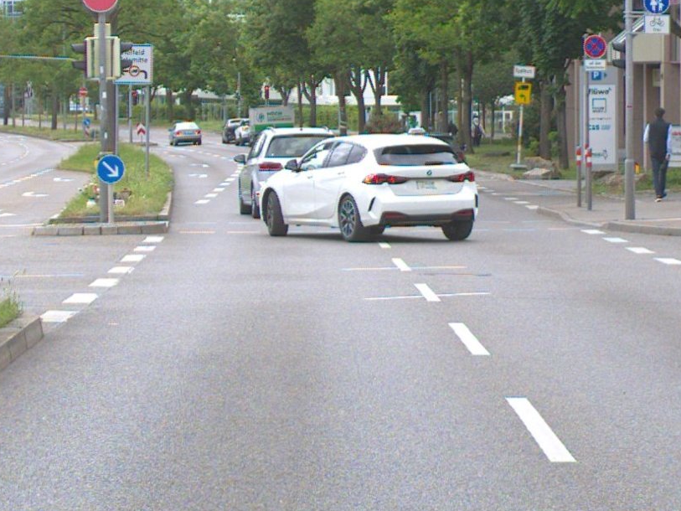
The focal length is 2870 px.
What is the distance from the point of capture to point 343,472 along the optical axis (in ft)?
41.8

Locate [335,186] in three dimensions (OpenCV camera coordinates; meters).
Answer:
(-0.08, -0.96, 40.23)

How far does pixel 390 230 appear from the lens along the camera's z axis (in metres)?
38.8

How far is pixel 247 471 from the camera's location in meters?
12.8

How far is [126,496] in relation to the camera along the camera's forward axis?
11.9m

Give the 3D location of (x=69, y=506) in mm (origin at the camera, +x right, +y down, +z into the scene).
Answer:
(-1094, 1004, 11621)

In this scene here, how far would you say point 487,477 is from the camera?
12.6 meters

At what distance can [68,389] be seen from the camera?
1643 cm

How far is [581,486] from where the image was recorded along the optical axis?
40.8 feet

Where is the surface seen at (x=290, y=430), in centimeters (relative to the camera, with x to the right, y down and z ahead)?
(-25, 87, 1439)

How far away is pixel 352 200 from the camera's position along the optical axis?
3982 cm

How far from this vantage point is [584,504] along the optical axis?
1173 centimetres
